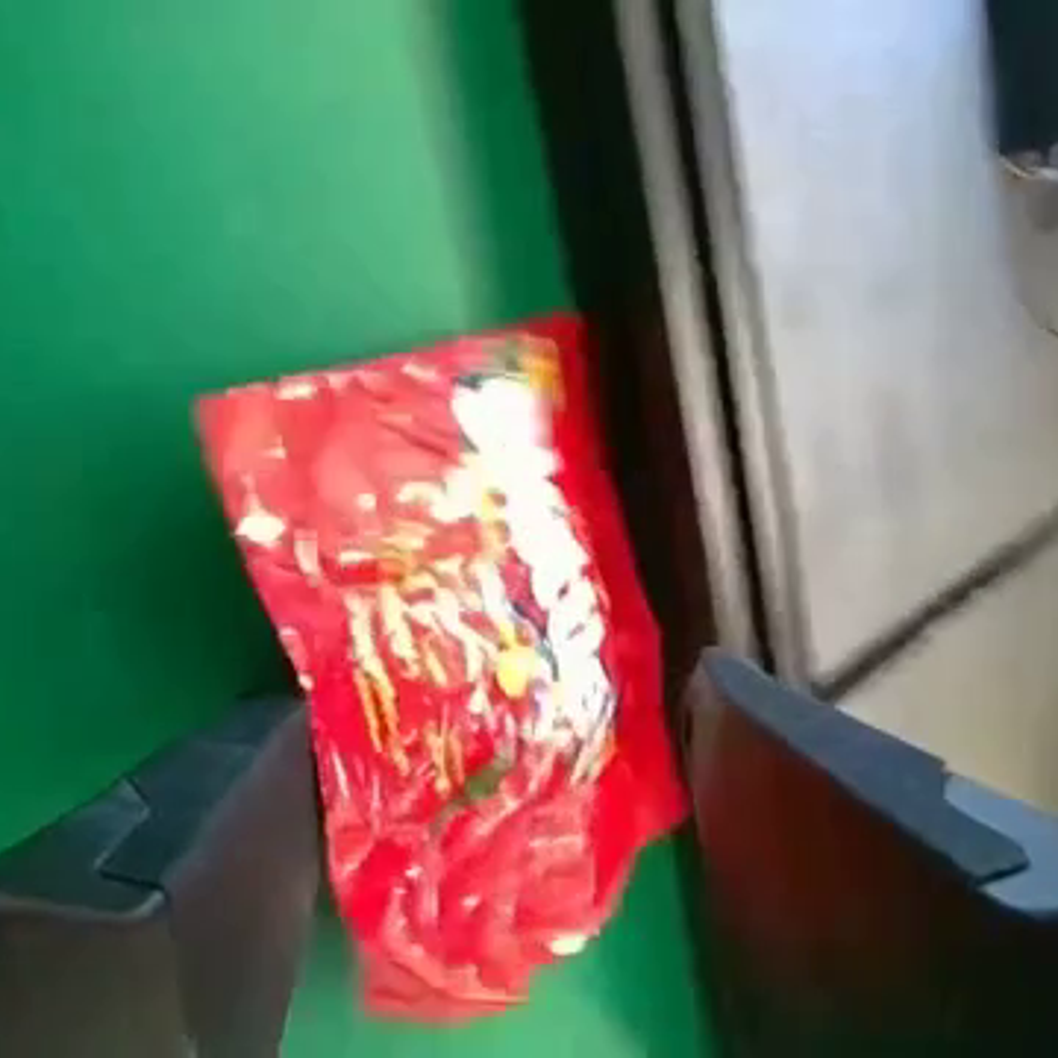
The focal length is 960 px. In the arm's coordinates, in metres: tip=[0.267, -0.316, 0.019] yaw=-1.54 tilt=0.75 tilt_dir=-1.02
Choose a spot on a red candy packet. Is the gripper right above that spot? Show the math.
Red candy packet: pixel (459, 633)
Where the gripper would land: (521, 697)
Error right in the image ≈ -0.011 m
Error up in the image ≈ 0.008 m
Image right, in the arm's axes = (cos(yaw), sin(yaw)) = (cos(-1.54), sin(-1.54)) = (0.031, -1.000)
Image up, in the arm's axes = (-sin(yaw), cos(yaw)) = (1.000, 0.031)
Move = error right × image right + error up × image up = -0.011 × (0.031, -1.000) + 0.008 × (1.000, 0.031) = (0.008, 0.011) m
Goal = tip + move = (0.267, -0.316) + (0.008, 0.011) = (0.275, -0.305) m
Length of the move = √(0.008² + 0.011²) = 0.014 m
Lined up (within 0.02 m)? 0.014 < 0.02, so yes
